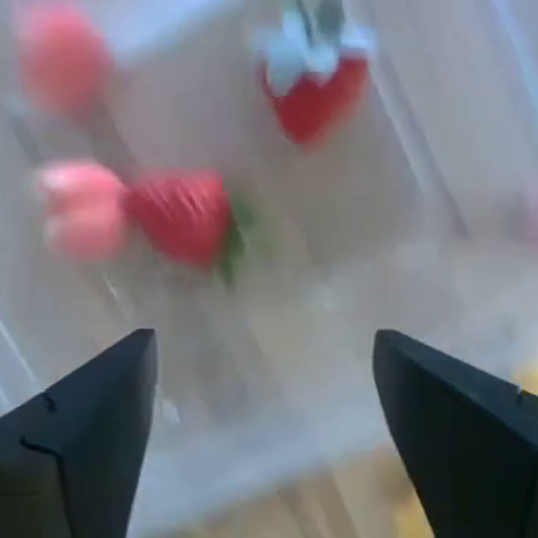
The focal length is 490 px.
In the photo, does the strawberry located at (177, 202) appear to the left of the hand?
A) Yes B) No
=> A
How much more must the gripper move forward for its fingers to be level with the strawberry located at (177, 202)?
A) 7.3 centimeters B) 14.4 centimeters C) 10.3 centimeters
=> A
